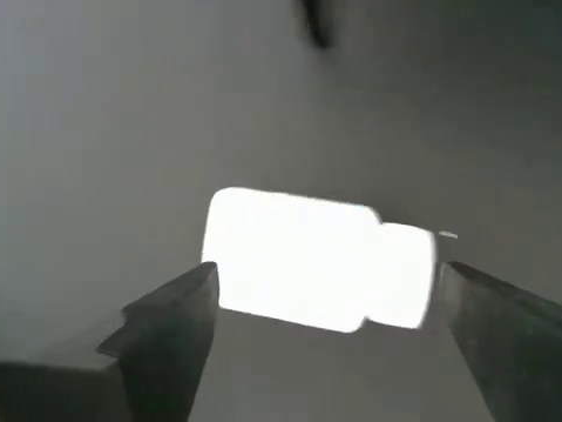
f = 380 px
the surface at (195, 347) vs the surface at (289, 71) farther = the surface at (289, 71)
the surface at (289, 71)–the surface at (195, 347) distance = 5.5 inches
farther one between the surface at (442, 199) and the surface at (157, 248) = the surface at (157, 248)
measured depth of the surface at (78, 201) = 8.1 inches
